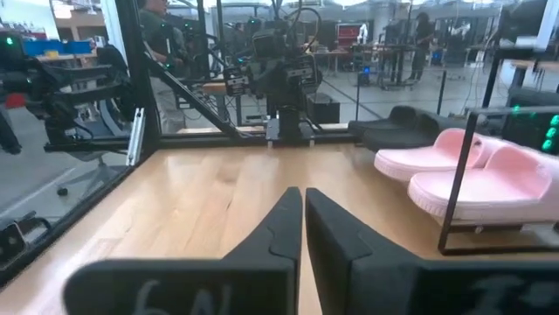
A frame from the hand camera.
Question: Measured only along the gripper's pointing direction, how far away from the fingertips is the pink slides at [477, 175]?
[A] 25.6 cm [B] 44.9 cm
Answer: A

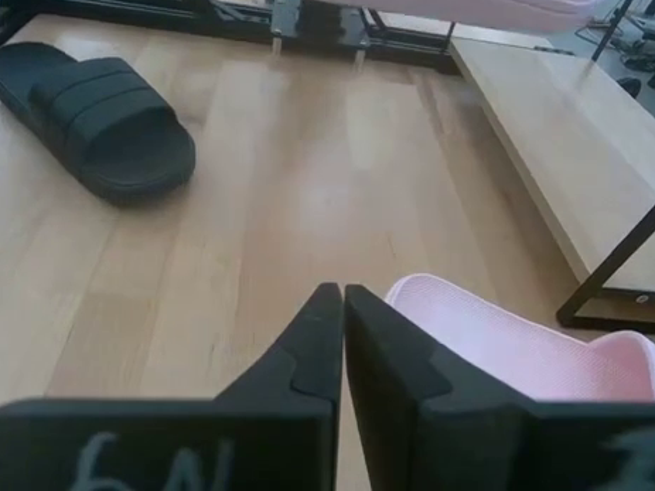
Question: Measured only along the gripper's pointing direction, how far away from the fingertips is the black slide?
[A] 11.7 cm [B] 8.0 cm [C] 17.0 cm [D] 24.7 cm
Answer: D

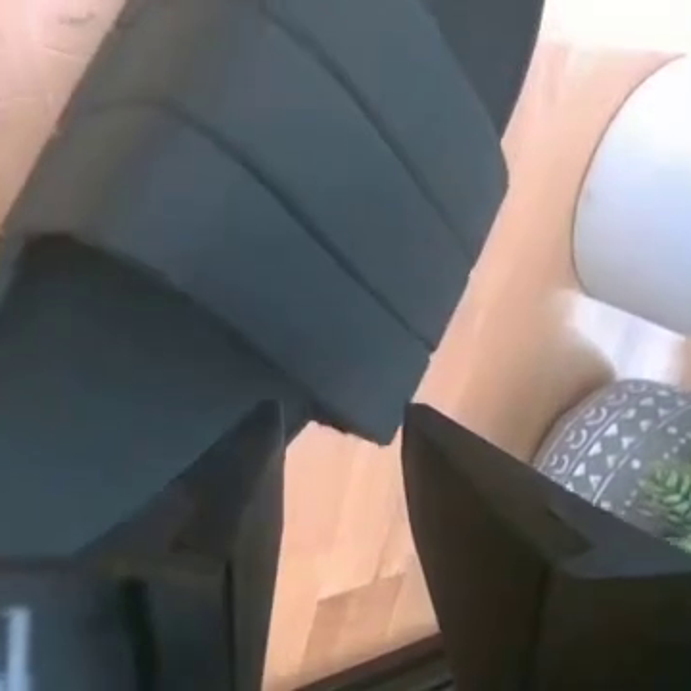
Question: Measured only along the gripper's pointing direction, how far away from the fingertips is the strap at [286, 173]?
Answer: 1.6 cm

